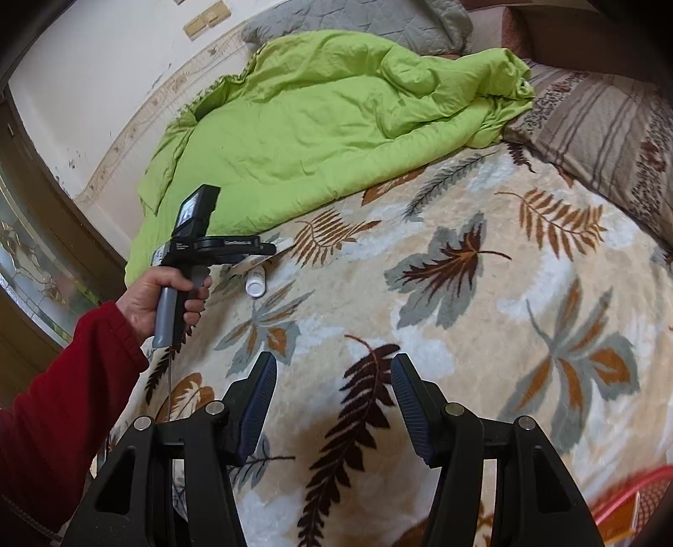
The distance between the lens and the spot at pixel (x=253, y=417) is 8.2 centimetres.
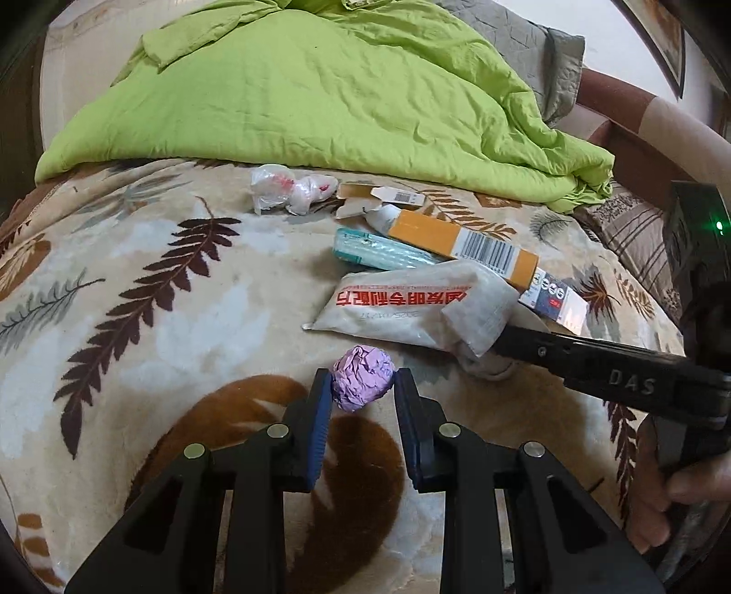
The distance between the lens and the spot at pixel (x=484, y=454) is 6.6 centimetres.
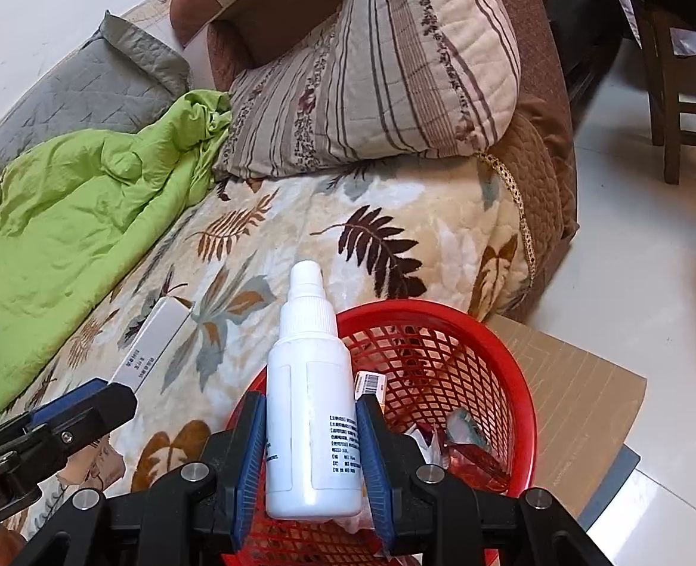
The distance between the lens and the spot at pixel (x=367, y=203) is 37.8 centimetres.
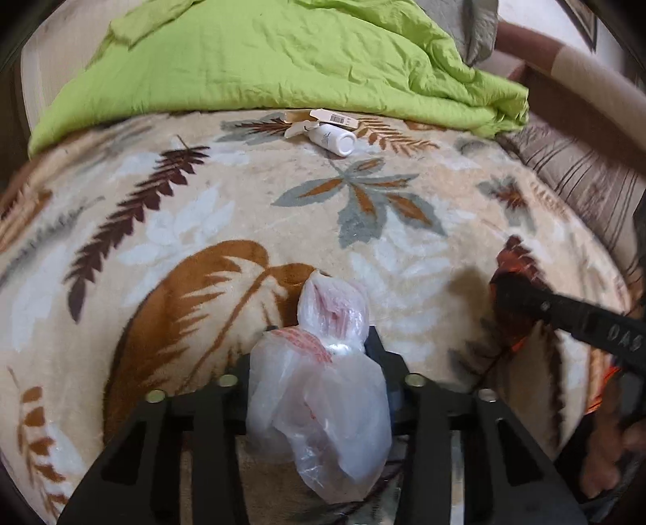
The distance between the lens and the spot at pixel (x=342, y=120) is 28.1 centimetres.
